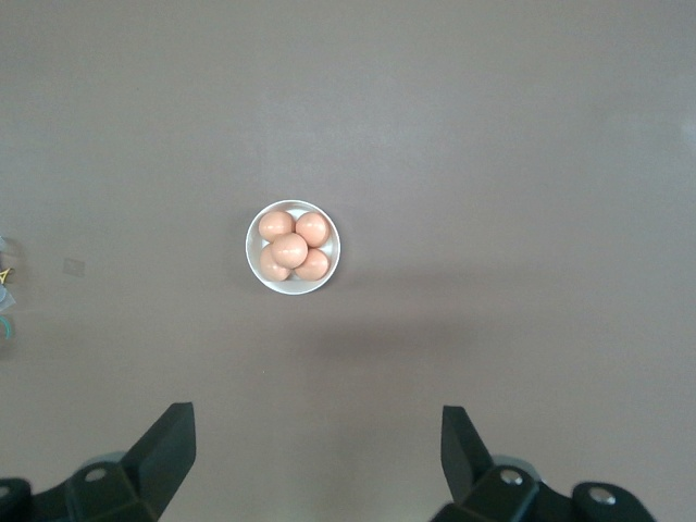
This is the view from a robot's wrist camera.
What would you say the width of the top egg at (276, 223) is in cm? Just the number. 4.3
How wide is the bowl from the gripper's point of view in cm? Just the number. 11.9
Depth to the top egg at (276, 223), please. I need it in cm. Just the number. 51.9
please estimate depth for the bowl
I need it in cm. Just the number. 54.3
